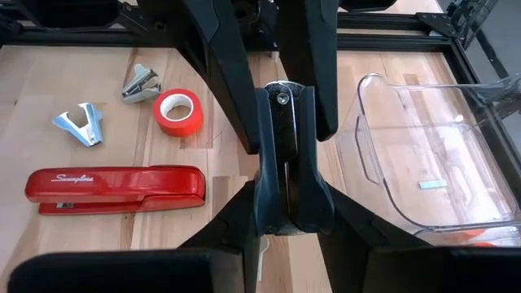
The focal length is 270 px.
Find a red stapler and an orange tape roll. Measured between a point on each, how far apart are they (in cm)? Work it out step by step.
Red stapler: at (87, 190), depth ≈ 25.7 cm
Orange tape roll: at (183, 126), depth ≈ 33.6 cm
Difference in the image plane ≈ 9.9 cm
Depth difference = 33.6 − 25.7 = 7.9 cm
Straight-line distance = √(difference in the image plane² + depth difference²) = √(9.9² + 7.9²) = 12.7 cm
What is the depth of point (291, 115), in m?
0.09
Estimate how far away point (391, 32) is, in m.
0.48
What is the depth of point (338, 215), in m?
0.08
